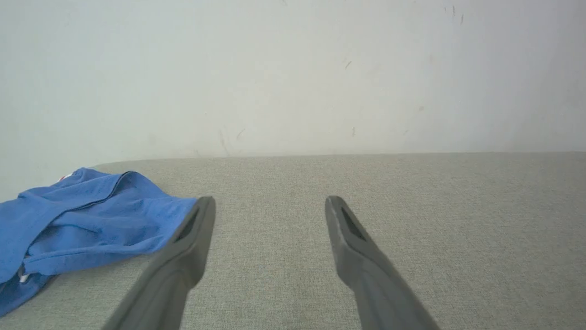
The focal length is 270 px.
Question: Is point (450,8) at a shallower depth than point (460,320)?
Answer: No

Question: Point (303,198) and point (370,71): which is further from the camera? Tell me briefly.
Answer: Looks like point (370,71).

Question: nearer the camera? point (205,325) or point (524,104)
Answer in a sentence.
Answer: That's point (205,325).

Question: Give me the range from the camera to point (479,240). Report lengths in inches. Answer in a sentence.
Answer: I'd say 10.9 in.

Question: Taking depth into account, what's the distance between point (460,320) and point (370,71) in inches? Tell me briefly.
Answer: Roughly 15.8 in in a straight line.

